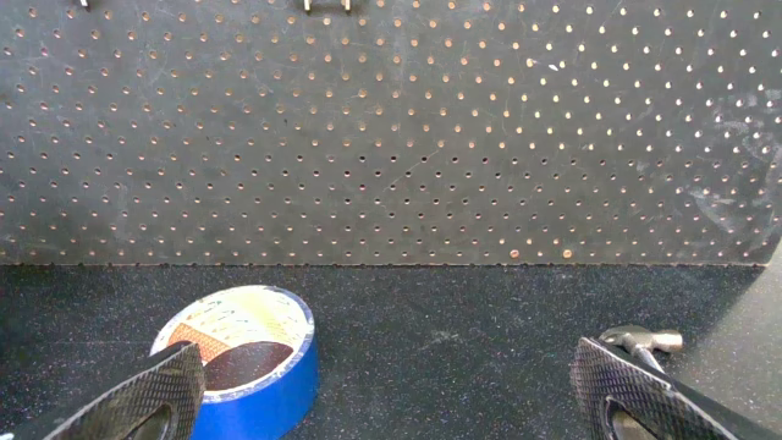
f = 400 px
### If the tape roll at (x=248, y=324) were pushed straight away from the hammer at (x=633, y=337), which way would it move from the camera's view, right or left?
left

### If one sentence says the hammer at (x=633, y=337) is not left of centre and another says the hammer at (x=633, y=337) is not right of centre, which sentence is wrong, the first or the second?
the second

